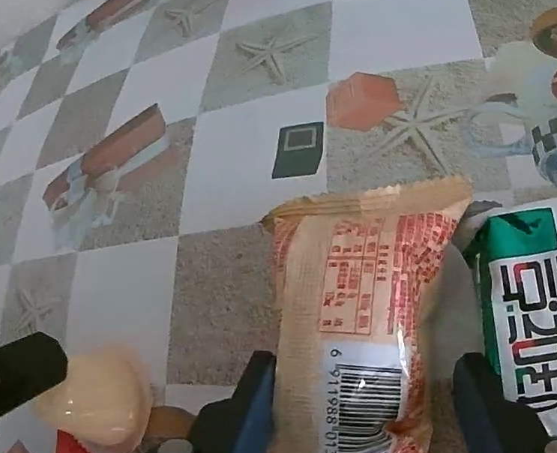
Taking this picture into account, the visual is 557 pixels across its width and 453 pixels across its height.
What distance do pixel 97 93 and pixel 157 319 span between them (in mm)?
169

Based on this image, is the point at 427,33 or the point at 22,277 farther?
the point at 22,277

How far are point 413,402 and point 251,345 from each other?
0.071 m

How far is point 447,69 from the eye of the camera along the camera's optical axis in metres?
0.172

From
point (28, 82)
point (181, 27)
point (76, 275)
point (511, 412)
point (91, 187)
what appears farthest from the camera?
point (28, 82)

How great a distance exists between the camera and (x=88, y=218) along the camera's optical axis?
227 millimetres

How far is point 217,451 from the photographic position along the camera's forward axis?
7.8 cm

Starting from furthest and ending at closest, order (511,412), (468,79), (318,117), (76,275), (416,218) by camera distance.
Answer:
(76,275) → (318,117) → (468,79) → (416,218) → (511,412)

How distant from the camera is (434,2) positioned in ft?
0.626

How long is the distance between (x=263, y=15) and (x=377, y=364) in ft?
0.667

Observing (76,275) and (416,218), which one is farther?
(76,275)

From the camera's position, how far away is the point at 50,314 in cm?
21.4

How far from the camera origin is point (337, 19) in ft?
0.690

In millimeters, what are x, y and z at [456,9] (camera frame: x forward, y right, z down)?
(184, 78, -101)

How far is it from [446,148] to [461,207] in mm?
48

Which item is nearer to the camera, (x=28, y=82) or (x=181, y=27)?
(x=181, y=27)

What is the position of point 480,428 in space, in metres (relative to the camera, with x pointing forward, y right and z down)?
(0.084, 0.041, 0.043)

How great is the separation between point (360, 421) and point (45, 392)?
0.117 metres

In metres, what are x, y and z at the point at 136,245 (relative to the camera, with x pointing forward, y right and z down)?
(0.204, -0.065, 0.008)

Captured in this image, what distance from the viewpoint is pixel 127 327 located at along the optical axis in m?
0.188

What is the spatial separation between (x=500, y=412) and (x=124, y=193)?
0.194m

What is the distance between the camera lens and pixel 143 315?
0.187 metres

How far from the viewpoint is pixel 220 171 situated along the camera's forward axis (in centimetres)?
19.9
